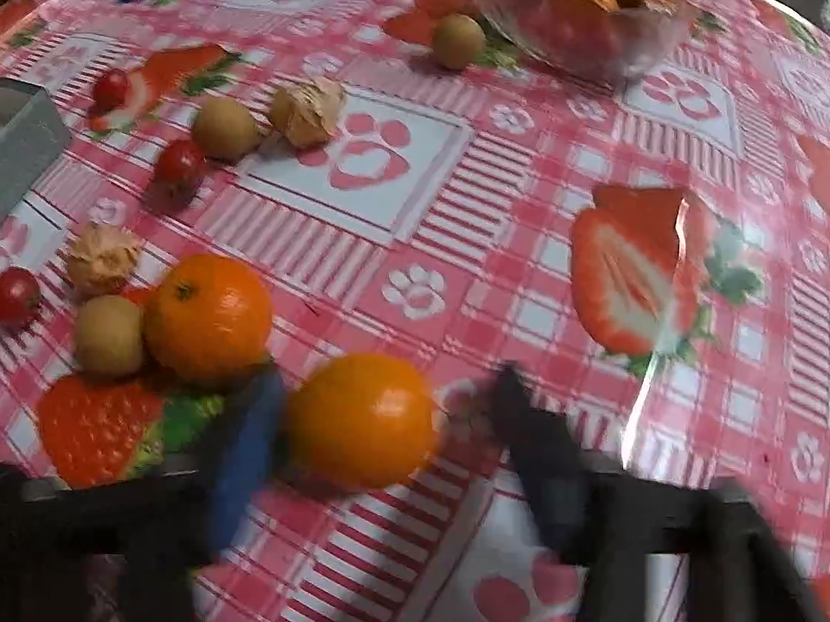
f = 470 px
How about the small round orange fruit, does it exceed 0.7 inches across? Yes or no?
Yes.

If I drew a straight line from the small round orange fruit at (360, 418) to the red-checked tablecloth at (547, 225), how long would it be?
About 3.9 inches.

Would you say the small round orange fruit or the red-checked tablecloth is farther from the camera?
The red-checked tablecloth.

